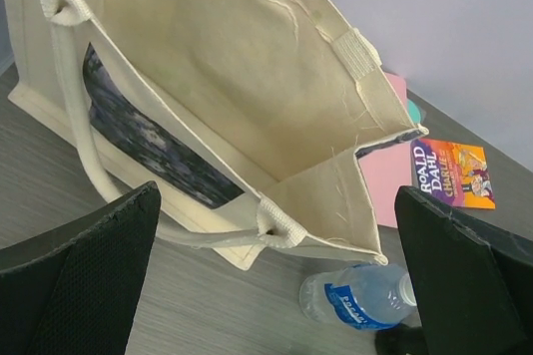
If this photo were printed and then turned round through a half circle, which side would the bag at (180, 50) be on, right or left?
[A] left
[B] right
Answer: B
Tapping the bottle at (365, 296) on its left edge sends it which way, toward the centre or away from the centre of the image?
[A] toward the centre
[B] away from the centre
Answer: B
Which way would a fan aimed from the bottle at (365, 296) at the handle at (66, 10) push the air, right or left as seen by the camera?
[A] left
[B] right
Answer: A
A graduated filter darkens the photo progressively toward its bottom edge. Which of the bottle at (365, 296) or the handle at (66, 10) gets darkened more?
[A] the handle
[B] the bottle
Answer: B
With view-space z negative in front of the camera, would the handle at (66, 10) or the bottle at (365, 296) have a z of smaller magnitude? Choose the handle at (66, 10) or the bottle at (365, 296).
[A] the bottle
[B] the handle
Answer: B
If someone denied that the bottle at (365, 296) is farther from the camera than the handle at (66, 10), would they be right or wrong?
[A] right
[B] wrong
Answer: B
